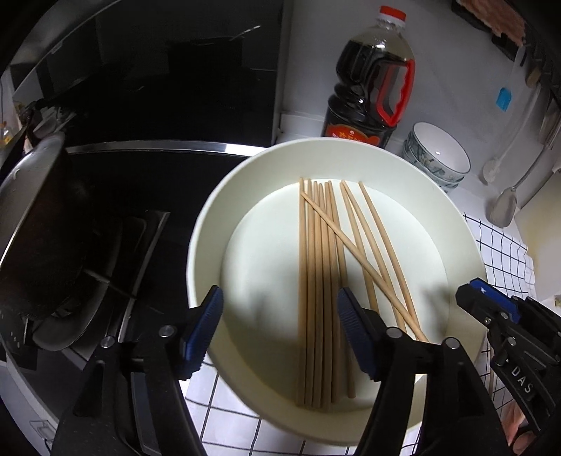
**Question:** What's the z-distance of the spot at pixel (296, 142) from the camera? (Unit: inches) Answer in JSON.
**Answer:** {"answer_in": 8.4}

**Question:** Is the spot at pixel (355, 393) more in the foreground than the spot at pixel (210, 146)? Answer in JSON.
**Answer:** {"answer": true}

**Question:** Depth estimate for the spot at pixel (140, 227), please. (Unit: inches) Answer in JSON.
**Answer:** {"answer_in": 9.1}

